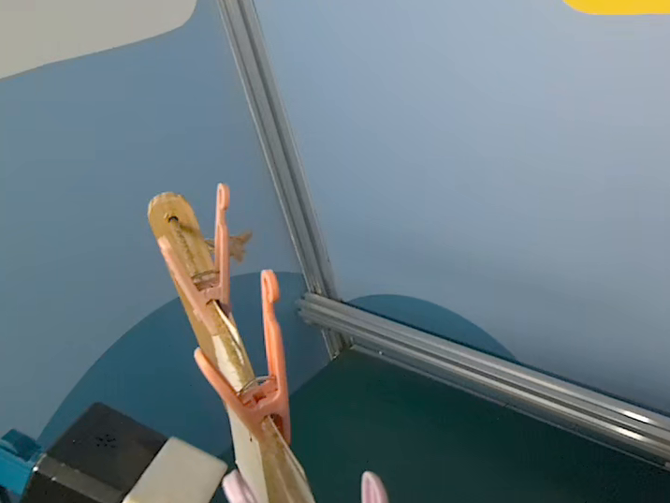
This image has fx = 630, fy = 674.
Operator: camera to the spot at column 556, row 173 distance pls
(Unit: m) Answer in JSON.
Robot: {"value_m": 0.635}
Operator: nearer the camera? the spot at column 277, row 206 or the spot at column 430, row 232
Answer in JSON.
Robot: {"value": "spot at column 430, row 232"}
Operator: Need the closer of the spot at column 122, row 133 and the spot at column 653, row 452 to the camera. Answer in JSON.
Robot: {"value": "spot at column 653, row 452"}
